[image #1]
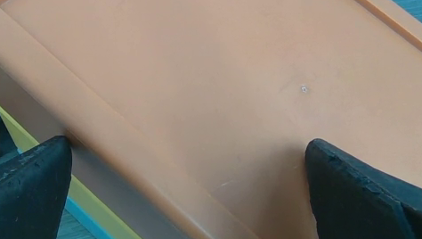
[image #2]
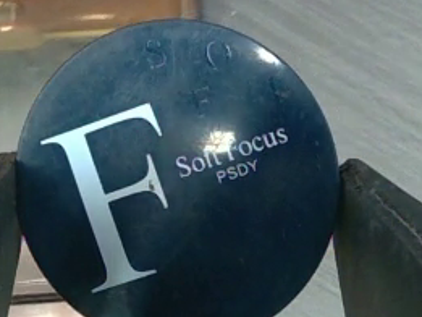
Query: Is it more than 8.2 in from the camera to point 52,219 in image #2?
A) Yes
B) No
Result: B)
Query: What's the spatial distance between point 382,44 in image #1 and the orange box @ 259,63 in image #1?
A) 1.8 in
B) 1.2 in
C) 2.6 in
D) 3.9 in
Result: C)
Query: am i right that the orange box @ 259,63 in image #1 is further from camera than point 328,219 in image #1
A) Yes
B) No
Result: A)
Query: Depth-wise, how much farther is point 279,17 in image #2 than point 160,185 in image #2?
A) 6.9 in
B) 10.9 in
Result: B)
